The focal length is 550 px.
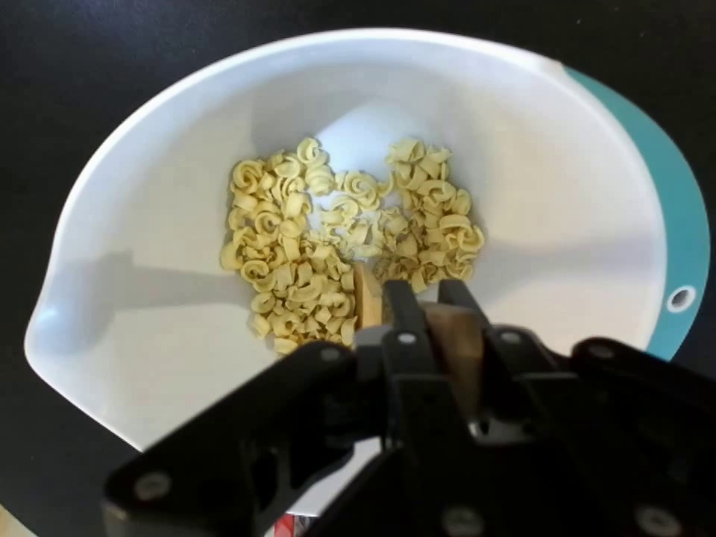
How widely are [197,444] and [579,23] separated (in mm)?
359

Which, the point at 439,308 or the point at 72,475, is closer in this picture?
the point at 439,308

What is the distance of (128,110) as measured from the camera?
1.192 ft

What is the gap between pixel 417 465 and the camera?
82 mm

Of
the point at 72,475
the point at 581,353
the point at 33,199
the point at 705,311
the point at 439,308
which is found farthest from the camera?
the point at 72,475

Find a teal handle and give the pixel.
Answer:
(682,215)

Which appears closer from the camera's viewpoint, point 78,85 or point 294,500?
point 294,500

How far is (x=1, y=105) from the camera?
358mm

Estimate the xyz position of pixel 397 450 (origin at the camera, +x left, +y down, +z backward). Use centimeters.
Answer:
(-0.6, 3.0, -9.2)

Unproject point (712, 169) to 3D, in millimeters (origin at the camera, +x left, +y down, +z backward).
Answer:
(-255, -71, -409)

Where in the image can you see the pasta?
[306, 291]

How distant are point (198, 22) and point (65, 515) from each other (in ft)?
1.745

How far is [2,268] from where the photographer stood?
0.421 m

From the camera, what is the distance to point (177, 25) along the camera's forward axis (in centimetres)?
33.9

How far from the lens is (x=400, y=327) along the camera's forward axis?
0.137m

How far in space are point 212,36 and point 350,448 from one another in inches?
11.85

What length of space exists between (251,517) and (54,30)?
0.358m

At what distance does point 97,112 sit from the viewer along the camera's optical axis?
14.30 inches

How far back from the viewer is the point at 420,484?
77 mm
